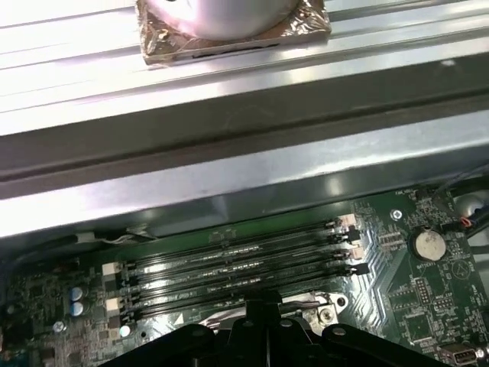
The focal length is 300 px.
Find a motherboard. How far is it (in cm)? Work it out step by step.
Position in the image: (387, 255)
Opposite edges: (9, 278), (479, 276)
Apparent span = √((479 - 9)² + (278 - 276)²) = 470 px
Real span ≈ 31.1 cm
Depth = focal length · real span / apparent span = 300 · 31.1 / 470 = 19.9 cm
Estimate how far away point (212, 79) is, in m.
0.253
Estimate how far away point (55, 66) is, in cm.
25.1
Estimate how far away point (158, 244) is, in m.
0.201
